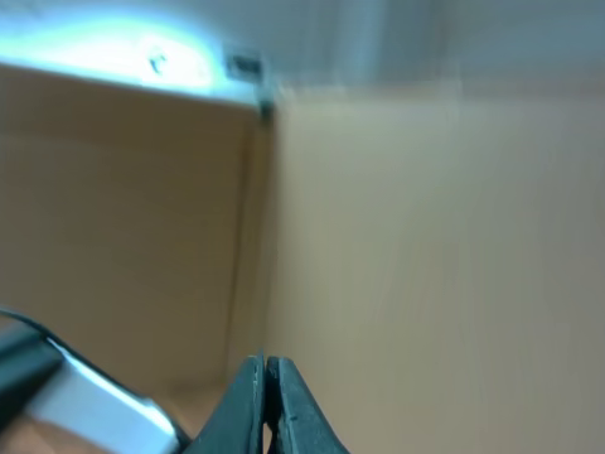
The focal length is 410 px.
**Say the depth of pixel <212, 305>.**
Approximately 1.048 metres

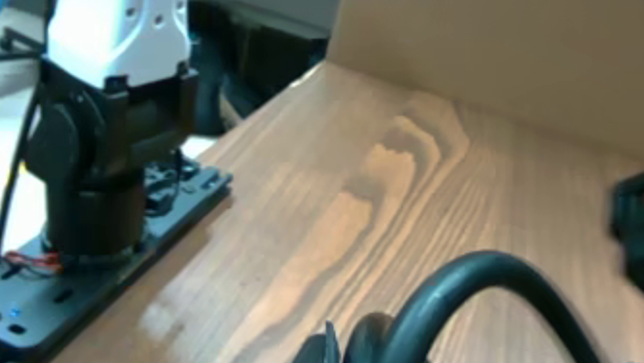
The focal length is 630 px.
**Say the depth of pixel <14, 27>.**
Approximately 2.700 metres

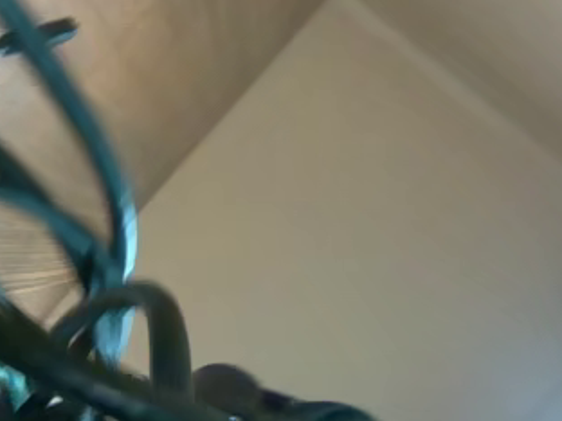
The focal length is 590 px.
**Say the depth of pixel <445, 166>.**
Approximately 0.921 metres

